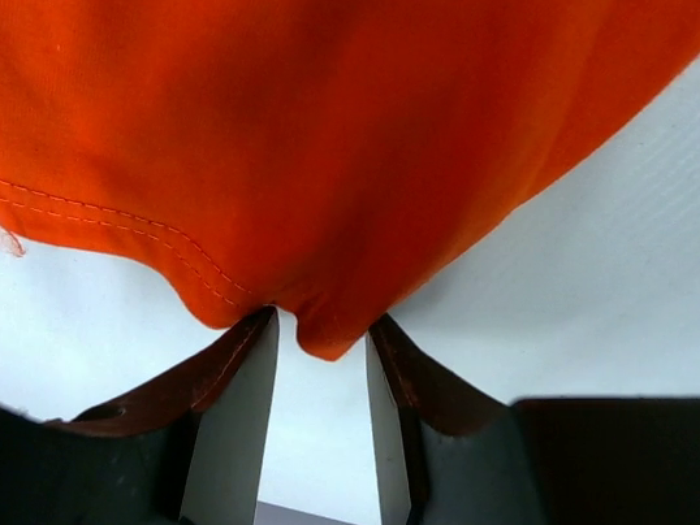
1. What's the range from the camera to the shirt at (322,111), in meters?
About 0.099 m.
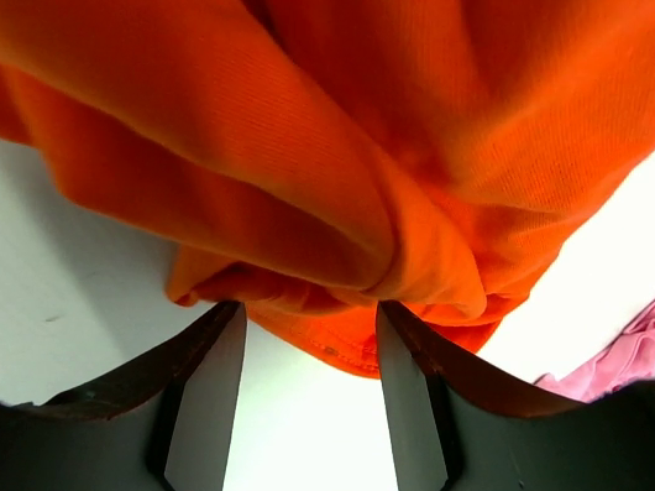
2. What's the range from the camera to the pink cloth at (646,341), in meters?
About 0.507 m.
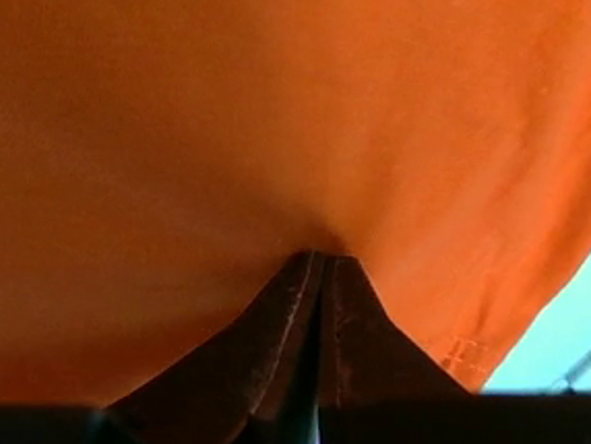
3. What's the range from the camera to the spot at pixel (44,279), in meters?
About 0.121 m.
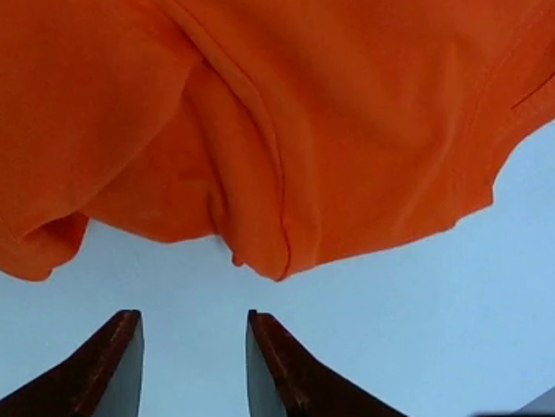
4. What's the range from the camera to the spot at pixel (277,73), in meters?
About 0.224 m.
